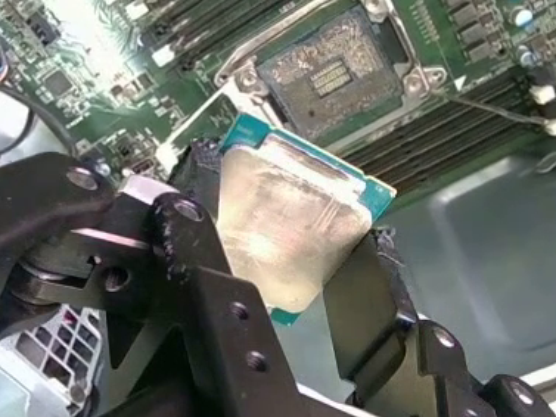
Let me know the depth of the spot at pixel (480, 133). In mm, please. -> 324 mm.
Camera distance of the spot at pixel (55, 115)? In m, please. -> 0.313 m.
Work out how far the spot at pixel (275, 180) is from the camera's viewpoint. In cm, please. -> 14.2 cm.
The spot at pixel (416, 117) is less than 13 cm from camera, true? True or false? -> False.
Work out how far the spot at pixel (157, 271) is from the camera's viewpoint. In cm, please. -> 10.1 cm.
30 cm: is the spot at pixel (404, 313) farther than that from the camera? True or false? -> False.
